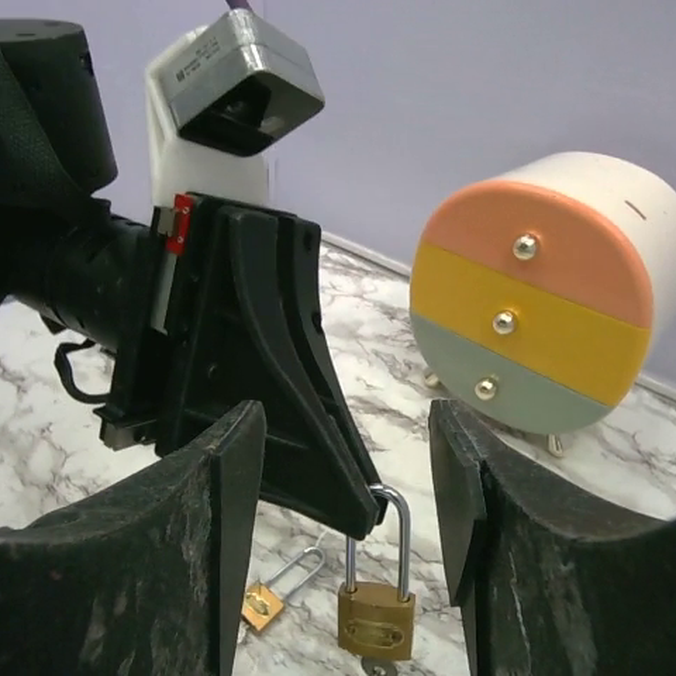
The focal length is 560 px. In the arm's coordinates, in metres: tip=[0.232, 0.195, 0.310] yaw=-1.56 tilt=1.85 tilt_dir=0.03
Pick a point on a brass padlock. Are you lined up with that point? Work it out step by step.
Brass padlock: pixel (375, 609)
Where the gripper would land if lowered straight down: (334, 624)
Gap right in the picture ≈ 0.015 m
Gap up in the picture ≈ 0.001 m
Picture right, in the arm's axes = (cos(yaw), sin(yaw)) = (cos(-1.56), sin(-1.56)) = (0.011, -1.000)
Picture up, in the arm's axes = (-sin(yaw), cos(yaw)) = (1.000, 0.011)
Move = gap right · picture right + gap up · picture up = 0.015 · (0.011, -1.000) + 0.001 · (1.000, 0.011) = (0.001, -0.015) m
Target = tip + move = (0.232, 0.195) + (0.001, -0.015) = (0.233, 0.180) m
Length of the move = √(0.001² + (-0.015)²) = 0.015 m
Lined up (within 0.02 m)? 0.015 < 0.02, so yes
